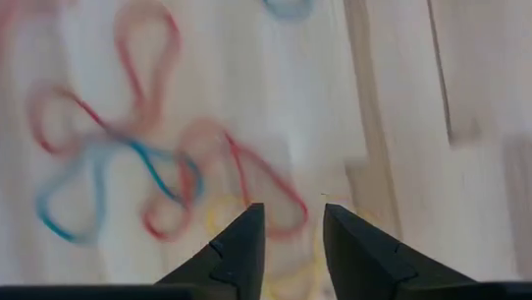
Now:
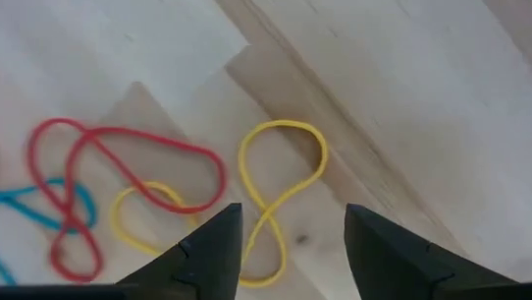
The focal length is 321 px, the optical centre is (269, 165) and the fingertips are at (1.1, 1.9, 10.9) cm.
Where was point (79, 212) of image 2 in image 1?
[192, 191]
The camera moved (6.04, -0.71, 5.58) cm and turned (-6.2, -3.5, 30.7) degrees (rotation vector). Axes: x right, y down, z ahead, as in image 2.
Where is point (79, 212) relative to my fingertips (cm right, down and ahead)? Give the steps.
In image 1: (192, 191)
Lens distortion: small
Without the rotation = (192, 191) rotated by (6.2, 3.5, -30.7) degrees = (227, 188)
Disparity in x = 227 − 79 = 148 px
Pixels from centre = 227 − 269 = -42 px
Depth = (focal length × move right − pixels from centre × move ahead) ÷ disparity = (321 × 6.04 − (-42) × 5.58) ÷ 148 = (1938.84 − (-234.36)) ÷ 148 = 2173.2 ÷ 148 = 14.7 cm
Right of the camera = (x − centre x) × depth ÷ focal length = (79 − 269) × 14.7 ÷ 321 = -8.7 cm
Down from the camera = (y − centre y) × depth ÷ focal length = (212 − 165) × 14.7 ÷ 321 = 2.2 cm
Offset = (right, down, depth) − fingertips = (-8.7, 2.2, 14.7) − (1.1, 1.9, 10.9) = (-9.8, 0.3, 3.8) cm
Between the fingers? no
